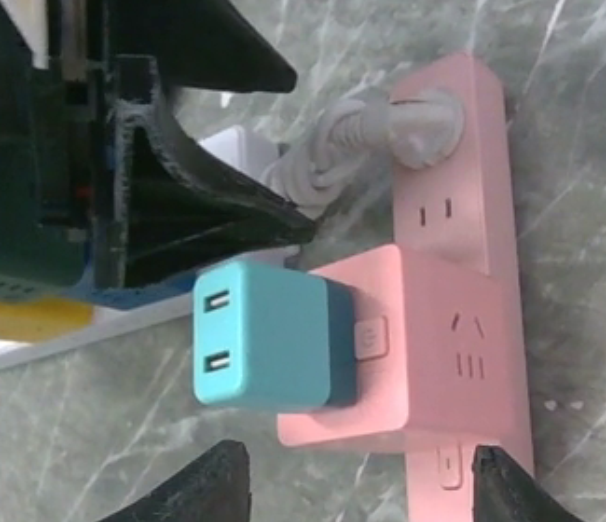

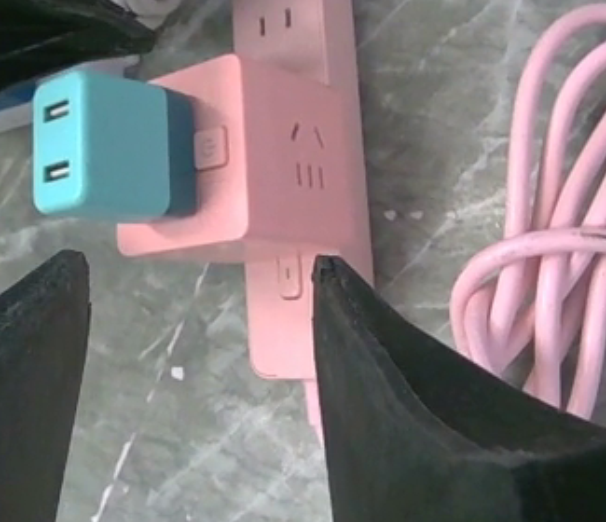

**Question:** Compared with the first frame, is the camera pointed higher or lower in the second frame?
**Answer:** lower

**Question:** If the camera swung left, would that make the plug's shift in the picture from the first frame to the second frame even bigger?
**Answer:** no

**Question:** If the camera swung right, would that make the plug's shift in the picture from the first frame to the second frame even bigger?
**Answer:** yes

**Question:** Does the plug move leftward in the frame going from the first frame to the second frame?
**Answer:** yes

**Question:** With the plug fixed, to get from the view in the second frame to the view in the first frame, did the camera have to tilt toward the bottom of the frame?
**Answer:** no

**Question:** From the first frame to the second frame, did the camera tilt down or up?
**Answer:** down

